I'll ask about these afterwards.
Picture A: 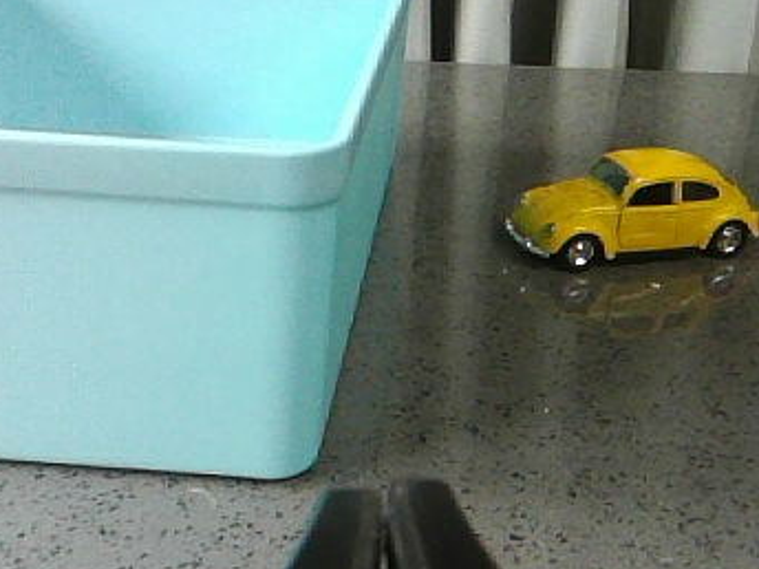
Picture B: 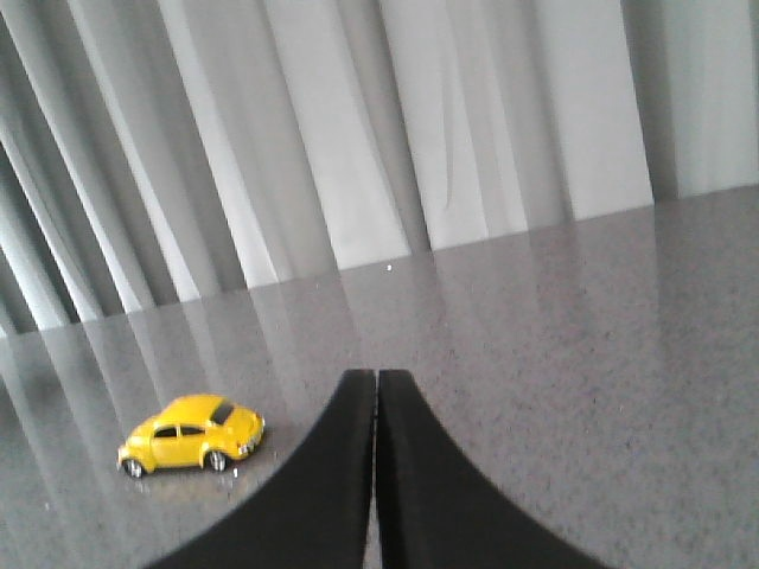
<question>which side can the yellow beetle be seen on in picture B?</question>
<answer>Left.</answer>
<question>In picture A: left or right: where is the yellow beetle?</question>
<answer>Right.</answer>
